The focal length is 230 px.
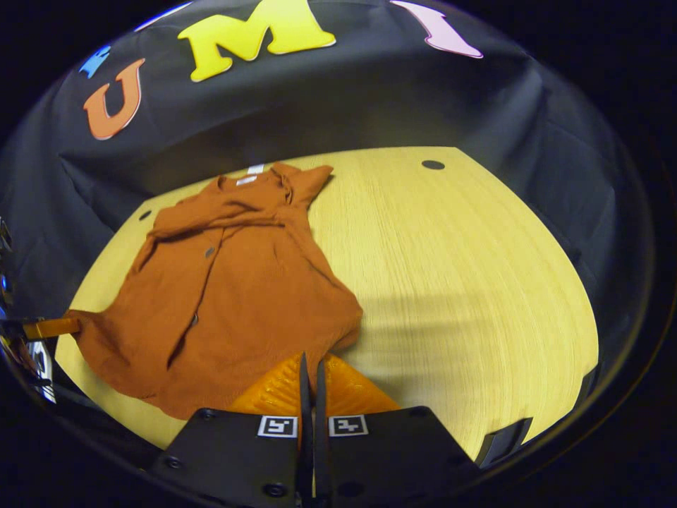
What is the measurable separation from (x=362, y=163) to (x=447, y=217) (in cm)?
26.7

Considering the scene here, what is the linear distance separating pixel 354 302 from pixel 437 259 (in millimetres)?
125

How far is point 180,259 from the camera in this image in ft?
1.029

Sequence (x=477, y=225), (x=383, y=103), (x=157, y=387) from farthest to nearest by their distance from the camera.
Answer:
(x=383, y=103) → (x=477, y=225) → (x=157, y=387)

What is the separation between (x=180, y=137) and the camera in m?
0.419

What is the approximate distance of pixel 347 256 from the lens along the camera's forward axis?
0.957 ft

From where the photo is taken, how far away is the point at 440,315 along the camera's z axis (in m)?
0.216

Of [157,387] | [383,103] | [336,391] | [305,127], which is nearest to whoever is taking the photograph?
[336,391]

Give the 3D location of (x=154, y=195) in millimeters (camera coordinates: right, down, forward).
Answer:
(-644, -248, 581)

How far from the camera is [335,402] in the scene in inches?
3.27

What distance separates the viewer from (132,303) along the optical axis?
25.1 cm

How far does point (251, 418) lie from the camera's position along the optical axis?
59 millimetres

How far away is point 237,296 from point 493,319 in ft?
0.998

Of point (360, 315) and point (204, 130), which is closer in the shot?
point (360, 315)

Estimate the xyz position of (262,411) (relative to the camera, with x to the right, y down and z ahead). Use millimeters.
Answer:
(-30, 77, 71)

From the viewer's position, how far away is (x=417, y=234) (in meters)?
0.305

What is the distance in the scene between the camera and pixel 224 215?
35.6 cm

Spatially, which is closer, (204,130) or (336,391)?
(336,391)

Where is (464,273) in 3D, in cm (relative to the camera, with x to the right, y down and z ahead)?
(15.6, 2.5, 24.7)

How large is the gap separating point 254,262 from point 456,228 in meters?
0.294

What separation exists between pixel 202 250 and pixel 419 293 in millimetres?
327

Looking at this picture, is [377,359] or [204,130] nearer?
[377,359]

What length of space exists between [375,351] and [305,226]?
0.210 metres
